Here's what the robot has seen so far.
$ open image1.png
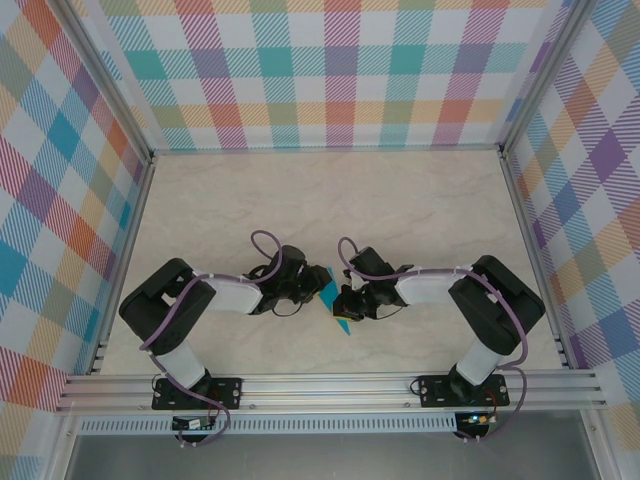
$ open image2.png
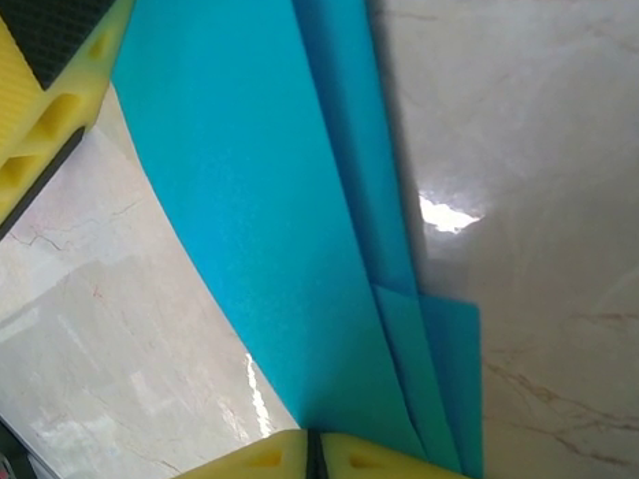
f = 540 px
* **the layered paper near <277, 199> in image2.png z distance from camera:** 0.07 m
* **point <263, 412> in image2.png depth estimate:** 0.10 m
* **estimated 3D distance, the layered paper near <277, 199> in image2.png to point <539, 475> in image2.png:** 0.05 m
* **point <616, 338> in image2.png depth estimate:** 0.05 m
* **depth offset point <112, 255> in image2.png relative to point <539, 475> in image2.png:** 0.05 m
